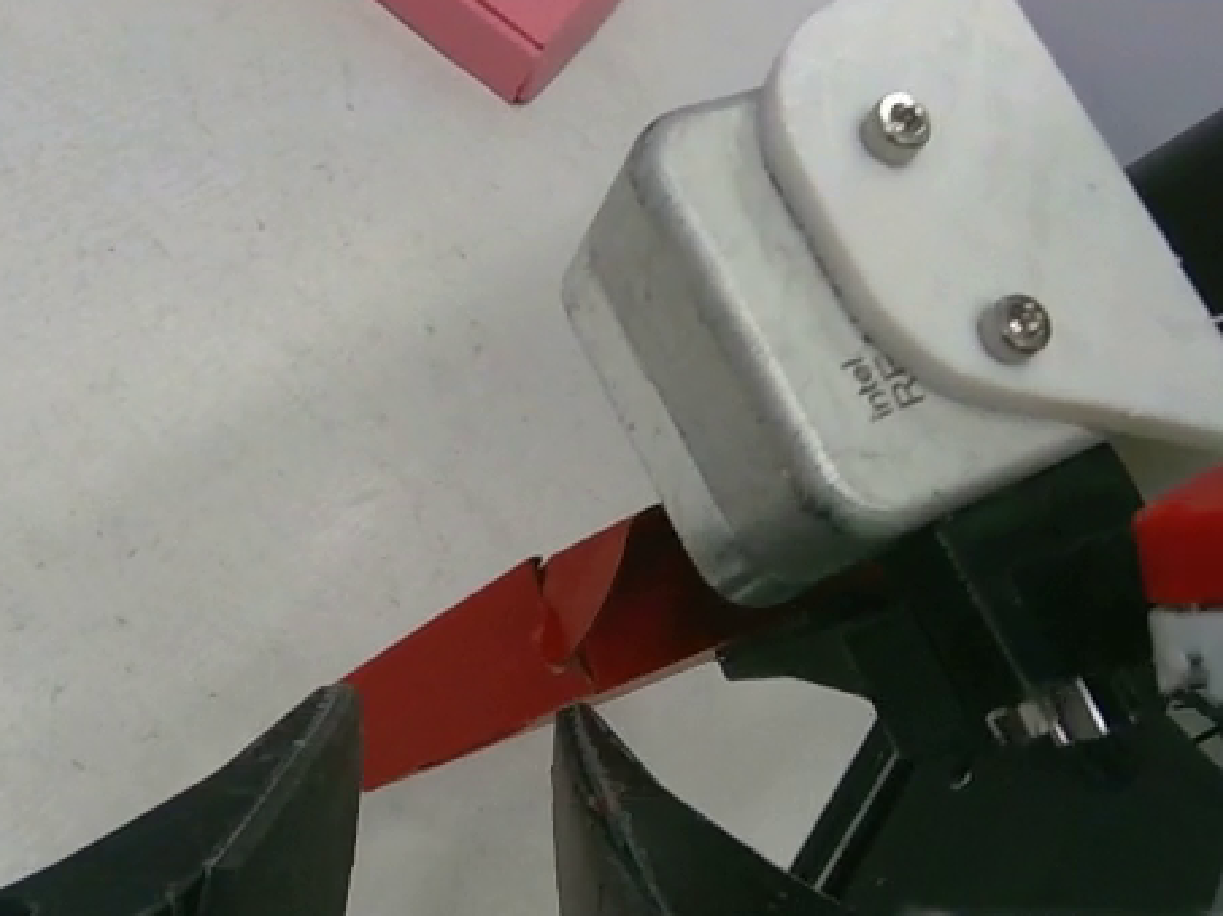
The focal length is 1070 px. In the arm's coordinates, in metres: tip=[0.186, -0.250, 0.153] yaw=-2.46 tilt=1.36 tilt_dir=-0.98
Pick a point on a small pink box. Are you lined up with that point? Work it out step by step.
Small pink box: pixel (508, 6)
Going straight down, the gripper lands at: (453, 720)
Error right in the picture ≈ 0.052 m
Error up in the picture ≈ 0.326 m
Picture right, in the arm's axes = (cos(yaw), sin(yaw)) = (cos(-2.46), sin(-2.46)) = (-0.777, -0.630)
Picture up, in the arm's axes = (-sin(yaw), cos(yaw)) = (0.630, -0.777)
Move = error right * picture right + error up * picture up = 0.052 * (-0.777, -0.630) + 0.326 * (0.630, -0.777) = (0.165, -0.286) m
New position = tip + move = (0.186, -0.250) + (0.165, -0.286) = (0.351, -0.536) m
Distance to move = sqrt(0.165^2 + (-0.286)^2) = 0.330 m
Lined up (within 0.02 m)? 0.330 >= 0.02, so no
